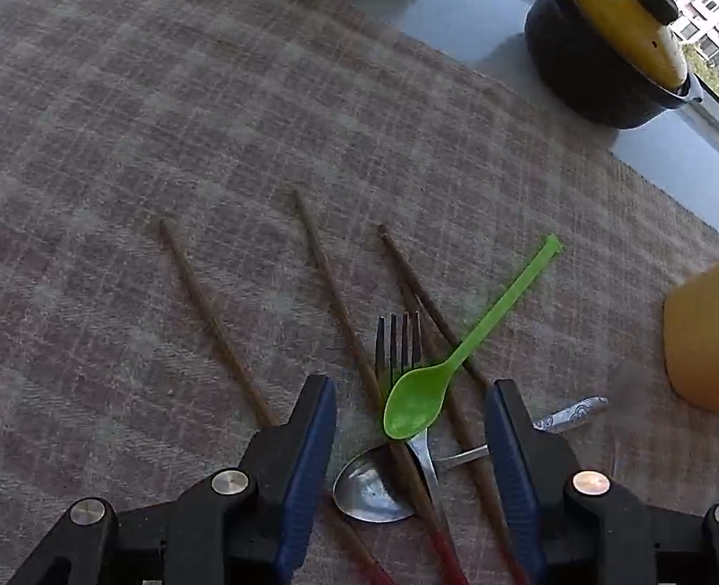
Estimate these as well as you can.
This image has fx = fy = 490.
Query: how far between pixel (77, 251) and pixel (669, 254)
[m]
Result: I get 0.411 m.
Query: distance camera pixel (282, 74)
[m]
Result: 0.258 m or so.
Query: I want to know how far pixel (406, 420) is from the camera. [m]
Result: It's 0.202 m away.
